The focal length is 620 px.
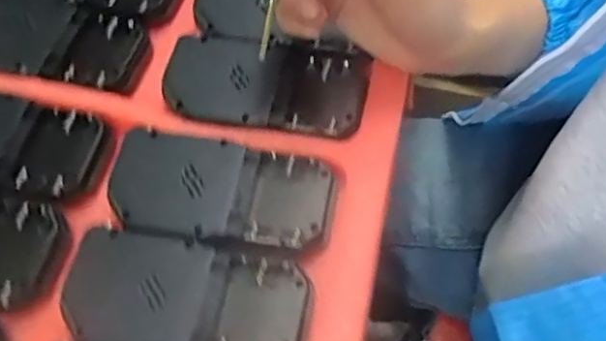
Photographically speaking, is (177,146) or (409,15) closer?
(409,15)

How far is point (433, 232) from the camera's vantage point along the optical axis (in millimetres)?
554

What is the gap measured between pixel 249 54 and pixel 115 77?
79 millimetres

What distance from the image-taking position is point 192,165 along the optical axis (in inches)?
13.04

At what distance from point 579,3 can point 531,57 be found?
4.1cm

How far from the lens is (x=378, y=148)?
1.084 ft

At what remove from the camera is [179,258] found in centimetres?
30.6

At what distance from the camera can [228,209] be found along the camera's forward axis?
0.317 meters

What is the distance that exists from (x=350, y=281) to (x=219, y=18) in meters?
0.183

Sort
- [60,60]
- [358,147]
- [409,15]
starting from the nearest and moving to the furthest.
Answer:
[409,15] → [358,147] → [60,60]

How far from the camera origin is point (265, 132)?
342 mm

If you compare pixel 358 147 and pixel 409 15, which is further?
pixel 358 147

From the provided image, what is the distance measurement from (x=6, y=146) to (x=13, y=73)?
52mm

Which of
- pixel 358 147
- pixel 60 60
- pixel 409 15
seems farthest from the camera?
pixel 60 60

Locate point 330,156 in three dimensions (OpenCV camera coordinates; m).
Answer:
(0.015, -0.008, 0.333)

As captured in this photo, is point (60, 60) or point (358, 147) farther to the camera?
point (60, 60)

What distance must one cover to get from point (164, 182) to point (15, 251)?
0.083 metres

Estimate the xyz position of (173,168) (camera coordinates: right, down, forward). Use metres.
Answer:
(-0.068, -0.001, 0.331)

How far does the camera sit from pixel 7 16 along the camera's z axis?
1.298 ft

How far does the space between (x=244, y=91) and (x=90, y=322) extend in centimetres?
14.4

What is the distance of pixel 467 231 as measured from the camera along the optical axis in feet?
1.749

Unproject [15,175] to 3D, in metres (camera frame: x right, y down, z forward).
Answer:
(-0.153, 0.003, 0.339)

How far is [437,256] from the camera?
551 mm
